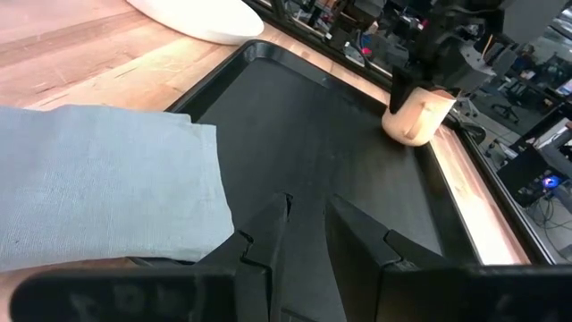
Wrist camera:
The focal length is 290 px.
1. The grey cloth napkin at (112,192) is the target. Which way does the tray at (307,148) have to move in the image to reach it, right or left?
Left.
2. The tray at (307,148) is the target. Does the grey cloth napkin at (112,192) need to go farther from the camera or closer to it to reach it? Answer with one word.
Farther.
